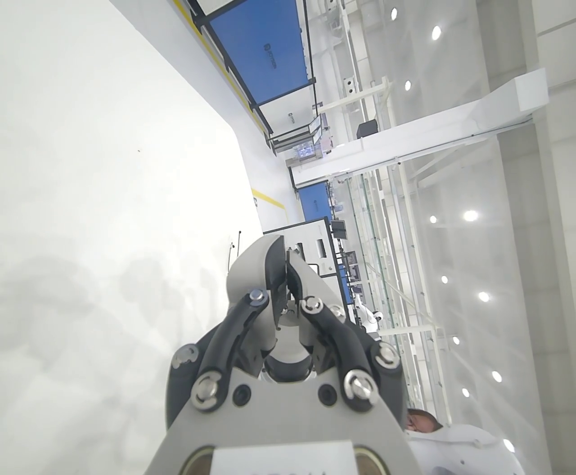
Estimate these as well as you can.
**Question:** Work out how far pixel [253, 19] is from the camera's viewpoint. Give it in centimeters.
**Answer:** roughly 168.9 centimeters

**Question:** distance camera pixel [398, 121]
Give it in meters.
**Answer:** roughly 3.889 meters

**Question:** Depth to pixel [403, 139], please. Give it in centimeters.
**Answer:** roughly 284.1 centimeters

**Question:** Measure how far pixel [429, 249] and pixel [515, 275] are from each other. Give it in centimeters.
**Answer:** roughly 157.2 centimeters

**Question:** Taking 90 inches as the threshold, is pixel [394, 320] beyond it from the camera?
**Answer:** yes

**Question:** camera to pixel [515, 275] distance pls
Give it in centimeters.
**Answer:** roughly 253.0 centimeters

